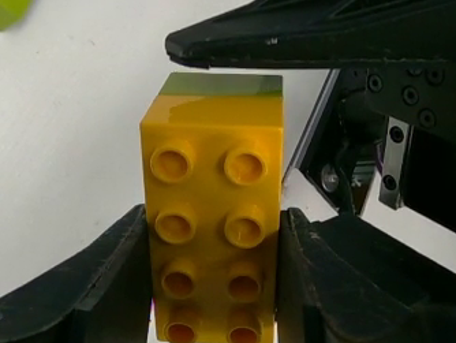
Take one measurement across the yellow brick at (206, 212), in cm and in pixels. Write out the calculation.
Actual size ≈ 3.1 cm
Opposite edges: (146, 212), (279, 212)
Size in the image = 279 − 146 = 133 px
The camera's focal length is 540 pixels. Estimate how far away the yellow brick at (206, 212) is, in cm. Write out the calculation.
Distance = focal length × actual size / size in the image = 540 × 3.1 / 133 = 12.6 cm
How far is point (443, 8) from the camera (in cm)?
11.4
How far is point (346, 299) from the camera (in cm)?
8.3
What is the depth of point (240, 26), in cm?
13.0
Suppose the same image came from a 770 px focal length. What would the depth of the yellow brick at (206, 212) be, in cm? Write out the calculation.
Distance = focal length × actual size / size in the image = 770 × 3.1 / 133 = 17.9 cm
